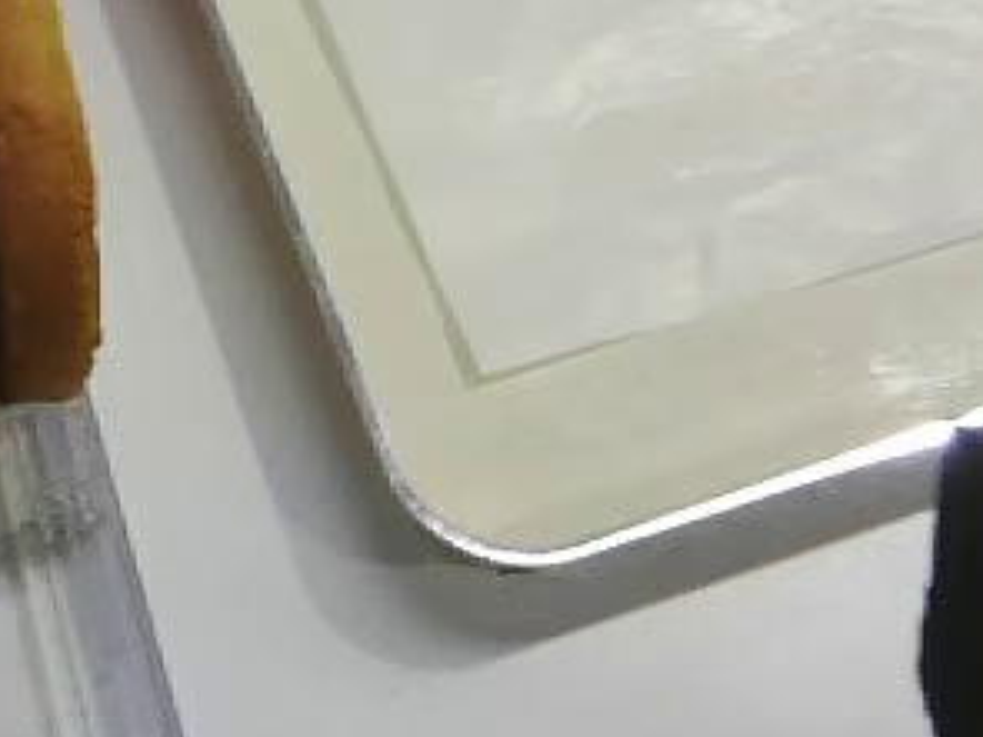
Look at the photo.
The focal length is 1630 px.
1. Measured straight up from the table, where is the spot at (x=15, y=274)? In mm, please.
84 millimeters
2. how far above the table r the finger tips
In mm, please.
218 millimeters
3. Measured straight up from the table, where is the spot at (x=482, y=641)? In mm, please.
0 millimeters
